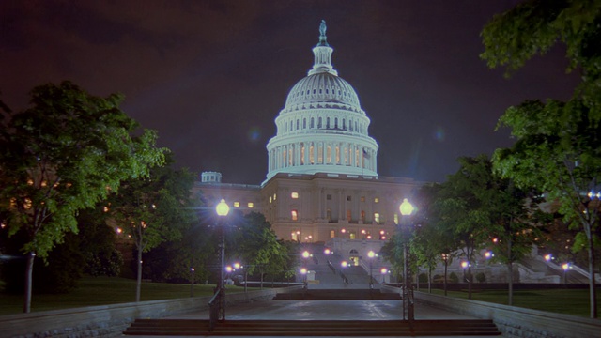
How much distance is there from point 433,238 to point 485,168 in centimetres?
676

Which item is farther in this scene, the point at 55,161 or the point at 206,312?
the point at 206,312

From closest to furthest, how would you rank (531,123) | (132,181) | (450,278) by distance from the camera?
(531,123) < (132,181) < (450,278)

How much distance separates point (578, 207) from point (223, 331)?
13.9 metres

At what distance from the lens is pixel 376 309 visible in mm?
37781

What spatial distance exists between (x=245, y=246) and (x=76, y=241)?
43.5 ft

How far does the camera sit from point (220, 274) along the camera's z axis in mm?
26203

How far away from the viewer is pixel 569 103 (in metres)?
11.6

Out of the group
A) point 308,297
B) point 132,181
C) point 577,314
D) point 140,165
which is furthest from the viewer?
point 308,297

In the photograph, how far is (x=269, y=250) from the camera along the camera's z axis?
55844 mm

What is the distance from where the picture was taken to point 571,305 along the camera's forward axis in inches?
1304

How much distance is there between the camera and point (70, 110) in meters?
21.2

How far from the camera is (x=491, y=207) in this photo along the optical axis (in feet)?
96.7

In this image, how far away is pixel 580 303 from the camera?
3447cm

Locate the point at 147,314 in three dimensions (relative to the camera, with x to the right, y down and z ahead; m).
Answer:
(-6.78, 6.45, 27.55)

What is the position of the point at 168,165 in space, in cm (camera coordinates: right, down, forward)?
(-739, -18, 3472)

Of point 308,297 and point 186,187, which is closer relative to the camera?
point 186,187

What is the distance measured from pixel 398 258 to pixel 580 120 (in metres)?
43.8

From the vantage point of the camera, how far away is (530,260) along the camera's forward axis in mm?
78562

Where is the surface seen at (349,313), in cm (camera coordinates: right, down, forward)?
(265, 775, 3331)

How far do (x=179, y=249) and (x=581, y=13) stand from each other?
121ft

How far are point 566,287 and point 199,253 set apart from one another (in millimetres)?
35159

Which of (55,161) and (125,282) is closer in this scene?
(55,161)
